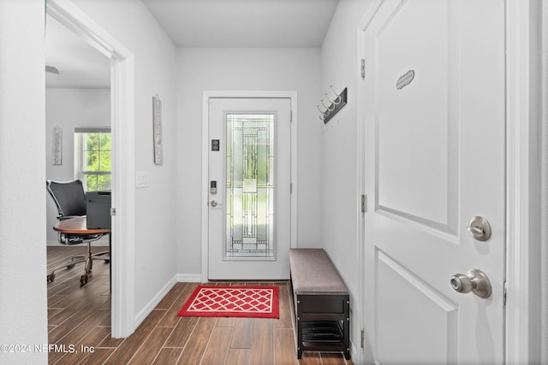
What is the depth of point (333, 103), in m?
2.481
